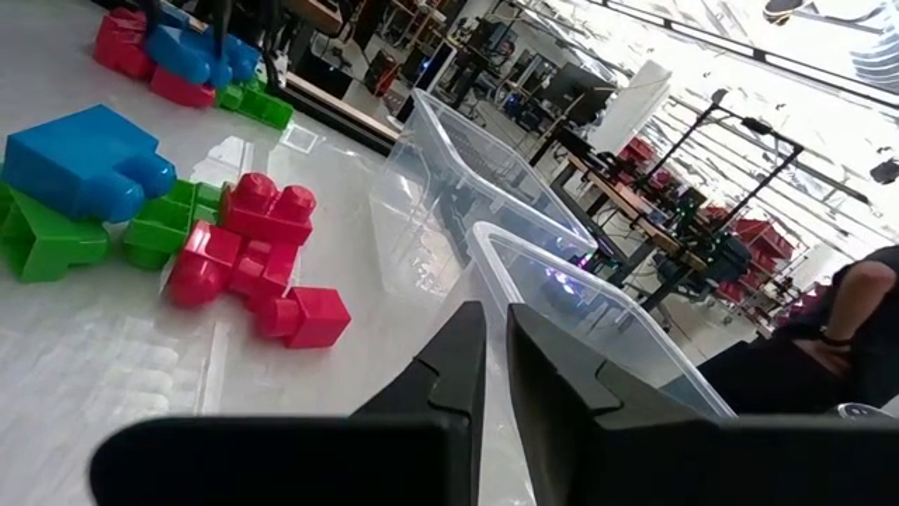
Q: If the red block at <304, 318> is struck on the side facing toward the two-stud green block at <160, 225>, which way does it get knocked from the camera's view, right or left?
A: Right
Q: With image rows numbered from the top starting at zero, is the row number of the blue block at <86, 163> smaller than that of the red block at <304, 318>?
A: Yes
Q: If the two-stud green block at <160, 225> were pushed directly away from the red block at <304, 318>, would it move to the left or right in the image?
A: Left
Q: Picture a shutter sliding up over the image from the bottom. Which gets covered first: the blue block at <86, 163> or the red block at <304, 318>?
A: The red block
